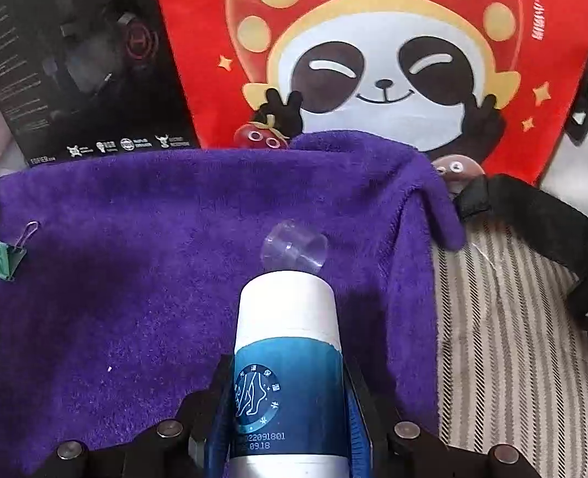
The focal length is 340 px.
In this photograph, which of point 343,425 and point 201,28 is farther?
point 201,28

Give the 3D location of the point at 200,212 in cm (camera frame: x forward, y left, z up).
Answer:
(18.5, 5.3, 1.6)

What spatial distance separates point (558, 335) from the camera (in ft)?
0.425

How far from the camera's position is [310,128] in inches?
6.95

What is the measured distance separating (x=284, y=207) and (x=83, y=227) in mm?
136

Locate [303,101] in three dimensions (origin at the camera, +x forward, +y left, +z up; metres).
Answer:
(0.167, -0.005, 0.072)

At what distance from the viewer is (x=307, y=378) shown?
0.085 m

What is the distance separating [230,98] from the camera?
0.577 feet

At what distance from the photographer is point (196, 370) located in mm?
129

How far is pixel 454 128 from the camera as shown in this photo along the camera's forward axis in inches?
6.36

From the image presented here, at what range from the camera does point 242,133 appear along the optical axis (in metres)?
0.190

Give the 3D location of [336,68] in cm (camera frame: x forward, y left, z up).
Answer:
(15.0, -2.1, 8.5)

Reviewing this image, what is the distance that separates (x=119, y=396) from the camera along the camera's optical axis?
122mm

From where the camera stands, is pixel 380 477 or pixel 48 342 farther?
pixel 48 342

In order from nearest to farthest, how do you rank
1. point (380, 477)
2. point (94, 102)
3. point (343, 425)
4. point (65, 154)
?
point (380, 477) < point (343, 425) < point (94, 102) < point (65, 154)

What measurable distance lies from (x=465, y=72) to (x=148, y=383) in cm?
20.8

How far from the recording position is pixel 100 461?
0.185 ft

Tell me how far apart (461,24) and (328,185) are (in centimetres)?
10.7

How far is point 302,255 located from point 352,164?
0.175ft

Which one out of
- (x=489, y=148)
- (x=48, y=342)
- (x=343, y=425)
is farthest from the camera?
(x=489, y=148)

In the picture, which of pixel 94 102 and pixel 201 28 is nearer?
pixel 201 28

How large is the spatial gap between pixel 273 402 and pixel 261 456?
0.050ft

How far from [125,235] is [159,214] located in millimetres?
25
